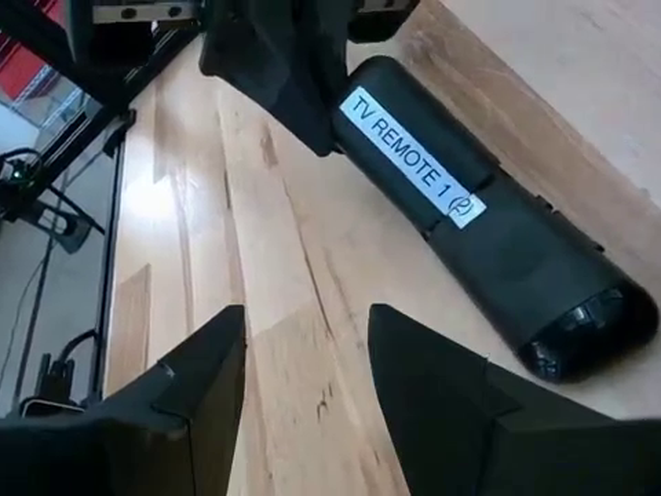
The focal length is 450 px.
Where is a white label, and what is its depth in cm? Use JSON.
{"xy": [457, 204], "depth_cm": 15.1}
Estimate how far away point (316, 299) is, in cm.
22.9
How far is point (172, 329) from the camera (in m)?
0.297
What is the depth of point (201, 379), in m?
0.067
